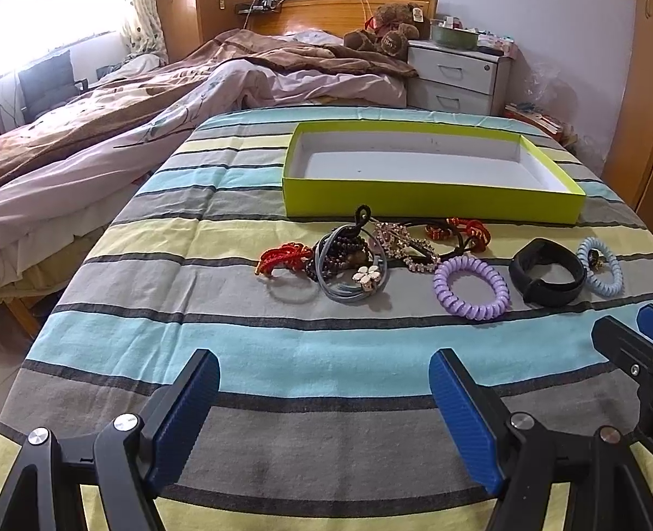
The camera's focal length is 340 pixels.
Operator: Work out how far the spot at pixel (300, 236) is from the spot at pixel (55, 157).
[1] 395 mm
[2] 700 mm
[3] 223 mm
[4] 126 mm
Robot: [2] 700 mm
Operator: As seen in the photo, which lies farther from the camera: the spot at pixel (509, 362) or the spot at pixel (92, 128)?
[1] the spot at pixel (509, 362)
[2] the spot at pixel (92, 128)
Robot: [2] the spot at pixel (92, 128)
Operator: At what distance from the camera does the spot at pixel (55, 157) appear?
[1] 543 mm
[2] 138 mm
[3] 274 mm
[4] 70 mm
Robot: [1] 543 mm
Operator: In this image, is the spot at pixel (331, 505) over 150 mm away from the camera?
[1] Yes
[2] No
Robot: [2] No
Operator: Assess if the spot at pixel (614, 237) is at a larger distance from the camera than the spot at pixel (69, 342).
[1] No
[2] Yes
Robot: [2] Yes
